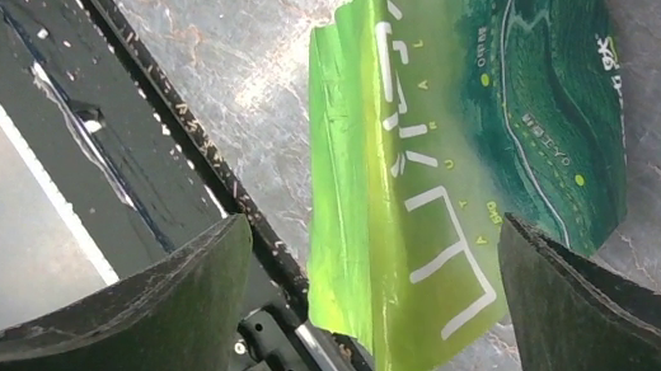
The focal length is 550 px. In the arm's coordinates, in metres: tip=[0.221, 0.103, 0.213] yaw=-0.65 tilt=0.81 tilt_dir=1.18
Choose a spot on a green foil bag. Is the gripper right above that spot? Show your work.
Green foil bag: pixel (467, 87)
Going straight down, the gripper lands at: (375, 226)
Error right in the picture: about 0.020 m
Error up in the picture: about 0.039 m
Picture right, in the arm's axes = (cos(yaw), sin(yaw)) = (cos(-0.65), sin(-0.65)) = (0.796, -0.605)
Picture up, in the arm's axes = (-sin(yaw), cos(yaw)) = (0.605, 0.796)
Move = error right * picture right + error up * picture up = 0.020 * (0.796, -0.605) + 0.039 * (0.605, 0.796) = (0.040, 0.019) m
Goal = tip + move = (0.221, 0.103) + (0.040, 0.019) = (0.261, 0.122) m
Length of the move = sqrt(0.040^2 + 0.019^2) = 0.044 m
Lined up (within 0.02 m)? 0.044 >= 0.02, so no
